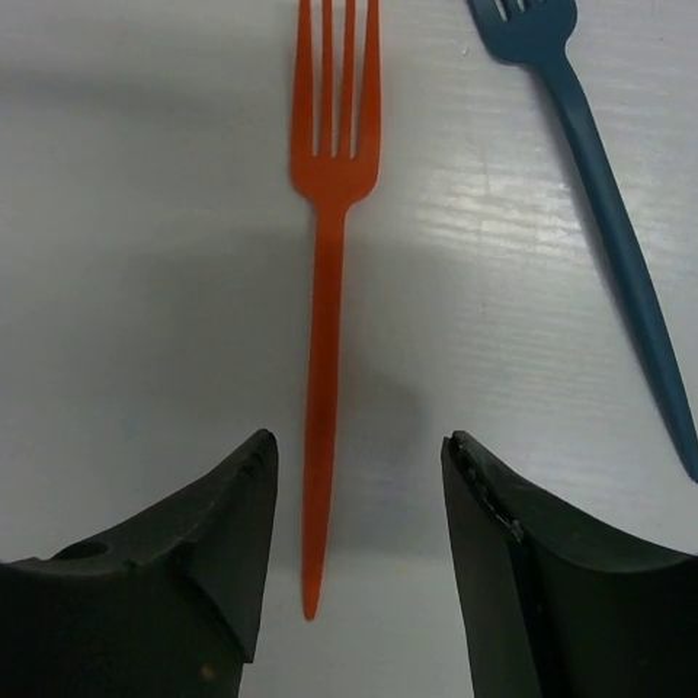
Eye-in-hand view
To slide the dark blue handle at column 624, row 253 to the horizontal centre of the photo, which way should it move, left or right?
Left
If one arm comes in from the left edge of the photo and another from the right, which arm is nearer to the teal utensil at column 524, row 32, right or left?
Right
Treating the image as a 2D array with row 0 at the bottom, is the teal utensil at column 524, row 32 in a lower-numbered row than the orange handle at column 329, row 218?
No
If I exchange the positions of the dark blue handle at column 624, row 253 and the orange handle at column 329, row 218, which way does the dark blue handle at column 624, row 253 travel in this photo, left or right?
Left
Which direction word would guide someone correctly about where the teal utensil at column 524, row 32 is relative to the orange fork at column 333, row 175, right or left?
Right
